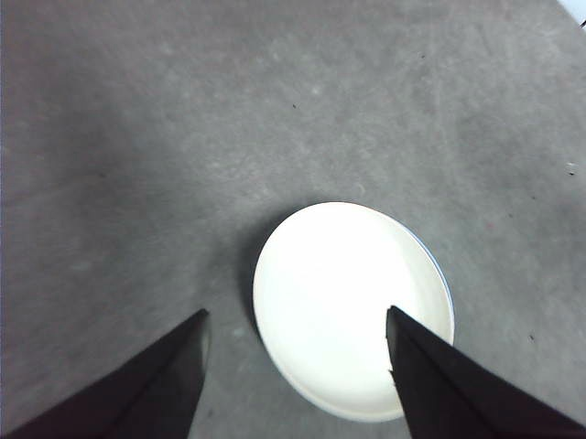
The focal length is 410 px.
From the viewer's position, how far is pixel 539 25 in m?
0.699

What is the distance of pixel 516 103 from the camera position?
1.987 feet

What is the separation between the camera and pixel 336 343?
0.393 meters

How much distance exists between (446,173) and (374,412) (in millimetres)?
299

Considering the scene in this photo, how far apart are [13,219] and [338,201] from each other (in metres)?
0.310

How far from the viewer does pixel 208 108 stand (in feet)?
1.518

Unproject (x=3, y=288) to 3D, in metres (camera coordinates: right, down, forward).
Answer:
(-0.243, 0.056, 0.341)

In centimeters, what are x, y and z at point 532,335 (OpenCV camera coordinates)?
(25.6, 12.7, 46.0)

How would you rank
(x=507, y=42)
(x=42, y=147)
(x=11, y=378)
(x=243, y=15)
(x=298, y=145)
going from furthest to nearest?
1. (x=507, y=42)
2. (x=243, y=15)
3. (x=298, y=145)
4. (x=42, y=147)
5. (x=11, y=378)

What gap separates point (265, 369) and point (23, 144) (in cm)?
30.9

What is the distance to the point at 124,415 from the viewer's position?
74 millimetres

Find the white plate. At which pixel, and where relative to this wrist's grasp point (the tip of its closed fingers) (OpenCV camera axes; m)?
(352, 306), offset (0.052, 0.057, 0.289)

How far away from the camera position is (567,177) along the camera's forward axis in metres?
0.573

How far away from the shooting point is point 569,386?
17.61 inches

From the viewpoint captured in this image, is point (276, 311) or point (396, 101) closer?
point (276, 311)

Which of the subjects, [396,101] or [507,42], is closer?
[396,101]

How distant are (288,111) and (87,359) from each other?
1.075 ft

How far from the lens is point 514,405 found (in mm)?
73
